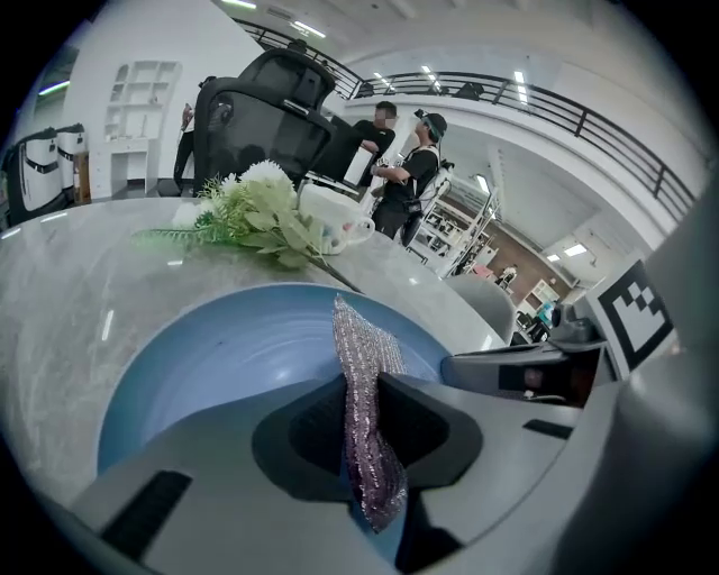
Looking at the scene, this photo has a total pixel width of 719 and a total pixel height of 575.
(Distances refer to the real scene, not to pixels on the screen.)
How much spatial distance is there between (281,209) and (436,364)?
246mm

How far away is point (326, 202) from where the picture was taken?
0.21 metres

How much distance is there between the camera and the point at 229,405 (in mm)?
52

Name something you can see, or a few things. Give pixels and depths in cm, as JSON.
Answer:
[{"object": "scrubber", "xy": [366, 416], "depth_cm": 8.7}, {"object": "plate", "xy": [214, 361], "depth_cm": 7.8}]

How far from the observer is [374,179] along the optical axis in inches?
67.30

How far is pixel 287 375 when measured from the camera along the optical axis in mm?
103

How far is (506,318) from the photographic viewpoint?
0.45 m

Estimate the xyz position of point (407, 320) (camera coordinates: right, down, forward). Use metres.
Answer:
(0.043, 0.030, 0.161)

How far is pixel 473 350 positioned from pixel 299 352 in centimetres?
26.9

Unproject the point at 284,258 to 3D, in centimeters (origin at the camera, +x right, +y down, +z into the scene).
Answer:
(-8.9, -3.5, 18.2)

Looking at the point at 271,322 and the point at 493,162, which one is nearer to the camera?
the point at 271,322

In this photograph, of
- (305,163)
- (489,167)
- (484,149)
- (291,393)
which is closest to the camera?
(291,393)

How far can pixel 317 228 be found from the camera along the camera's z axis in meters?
0.19

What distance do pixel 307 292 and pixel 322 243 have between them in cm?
13.3

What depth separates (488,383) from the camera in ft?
0.32

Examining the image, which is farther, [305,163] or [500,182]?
[500,182]

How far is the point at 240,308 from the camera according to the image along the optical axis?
101 mm

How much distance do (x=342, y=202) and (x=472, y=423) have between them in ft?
0.85
